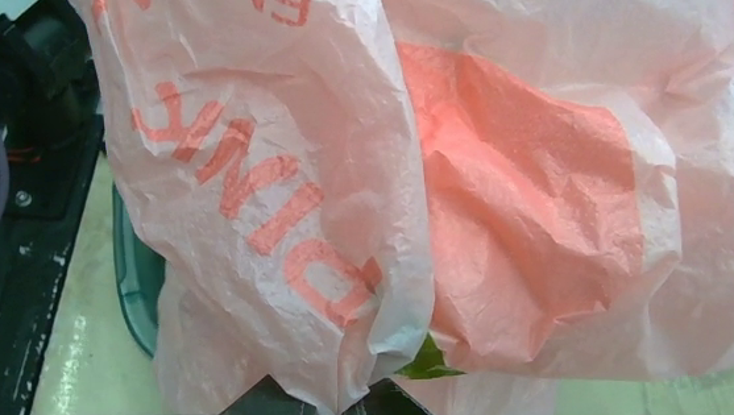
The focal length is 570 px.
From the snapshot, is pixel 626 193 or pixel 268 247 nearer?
pixel 268 247

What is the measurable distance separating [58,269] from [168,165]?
44.8 cm

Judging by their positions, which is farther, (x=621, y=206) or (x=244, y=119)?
(x=621, y=206)

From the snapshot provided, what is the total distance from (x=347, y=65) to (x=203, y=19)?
26 mm

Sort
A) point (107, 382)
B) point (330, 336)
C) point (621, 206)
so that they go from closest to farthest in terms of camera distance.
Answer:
point (330, 336)
point (621, 206)
point (107, 382)

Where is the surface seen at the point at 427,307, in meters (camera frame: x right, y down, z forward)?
(0.010, 0.016, 0.092)

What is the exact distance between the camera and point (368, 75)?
0.092m

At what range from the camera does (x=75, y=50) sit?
0.468 m

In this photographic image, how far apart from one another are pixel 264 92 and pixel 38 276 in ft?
1.511

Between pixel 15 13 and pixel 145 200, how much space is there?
42.1cm

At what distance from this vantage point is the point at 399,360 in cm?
9.2

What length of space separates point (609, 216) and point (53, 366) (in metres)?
0.451

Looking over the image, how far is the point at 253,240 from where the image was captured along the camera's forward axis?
94mm

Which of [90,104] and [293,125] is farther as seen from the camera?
[90,104]

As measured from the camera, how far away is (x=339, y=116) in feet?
0.310

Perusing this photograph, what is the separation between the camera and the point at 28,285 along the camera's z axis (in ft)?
1.516

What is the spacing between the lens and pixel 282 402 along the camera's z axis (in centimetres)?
8.9

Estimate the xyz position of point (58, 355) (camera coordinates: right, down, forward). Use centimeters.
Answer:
(-24.7, 11.8, 43.8)

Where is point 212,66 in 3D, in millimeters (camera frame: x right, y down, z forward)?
(-26, -24, 97)

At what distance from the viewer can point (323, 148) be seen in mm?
96

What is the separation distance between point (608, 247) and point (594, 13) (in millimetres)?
56

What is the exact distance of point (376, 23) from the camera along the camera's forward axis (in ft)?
0.308

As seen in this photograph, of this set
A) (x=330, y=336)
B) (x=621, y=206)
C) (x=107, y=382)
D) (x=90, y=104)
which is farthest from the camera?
(x=90, y=104)
